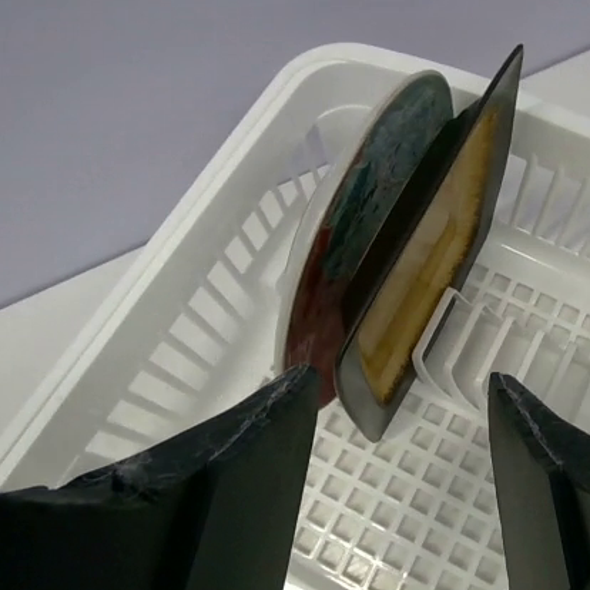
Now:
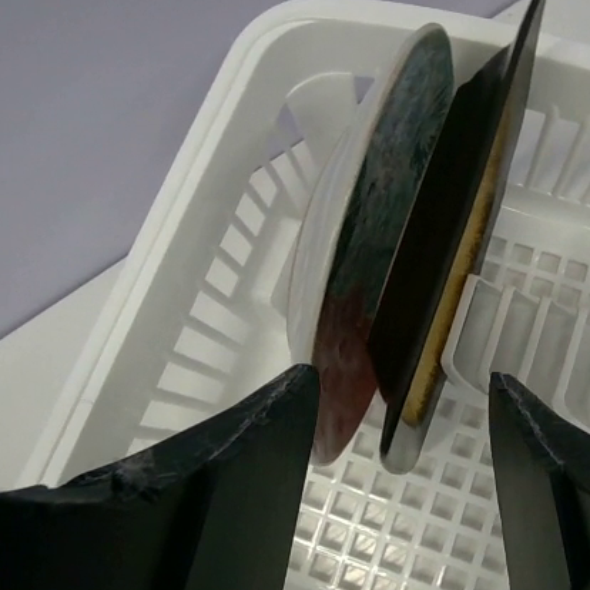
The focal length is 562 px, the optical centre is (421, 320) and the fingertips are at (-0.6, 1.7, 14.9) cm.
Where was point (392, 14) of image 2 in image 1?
[409, 64]
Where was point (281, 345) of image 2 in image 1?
[266, 349]
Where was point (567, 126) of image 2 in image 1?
[544, 173]
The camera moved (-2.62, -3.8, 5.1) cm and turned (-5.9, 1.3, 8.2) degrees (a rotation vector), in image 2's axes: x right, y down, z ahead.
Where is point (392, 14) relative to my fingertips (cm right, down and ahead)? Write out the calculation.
In image 1: (409, 64)
Lens distortion: small
Corrected for the turn = (409, 64) rotated by (5.9, -1.3, -8.2) degrees = (353, -4)
Shift in x = 353 - 392 = -39 px
Pixels from centre = 353 - 421 = -68 px
Depth = (focal length · move right - pixels from centre · move ahead) / shift = (562 · (-2.62) - (-68) · 5.1) / (-39) = (-1472.44 - (-346.8)) / (-39) = -1125.64 / (-39) = 28.9 cm
Right of the camera ≈ -1.5 cm
Down from the camera ≈ -15.9 cm
Offset = (right, down, depth) - fingertips = (-1.5, -15.9, 28.9) - (-0.6, 1.7, 14.9) = (-0.9, -17.6, 14.0) cm
Between the fingers? no
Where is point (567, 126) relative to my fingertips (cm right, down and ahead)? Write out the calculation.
In image 1: (544, 173)
Lens distortion: small
Corrected for the turn = (544, 173) rotated by (5.9, -1.3, -8.2) degrees = (508, 94)
Shift in x = 508 - 567 = -59 px
Pixels from centre = 508 - 421 = 87 px
Depth = (focal length · move right - pixels from centre · move ahead) / shift = (562 · (-2.62) - 87 · 5.1) / (-59) = (-1472.44 - 443.7) / (-59) = -1916.14 / (-59) = 32.5 cm
Right of the camera = (x - centre x) · depth / focal length = (567 - 421) · 32.5 / 562 = 8.4 cm
Down from the camera = (y - centre y) · depth / focal length = (126 - 320) · 32.5 / 562 = -11.2 cm
Offset = (right, down, depth) - fingertips = (8.4, -11.2, 32.5) - (-0.6, 1.7, 14.9) = (9.0, -12.9, 17.6) cm
Between the fingers? no
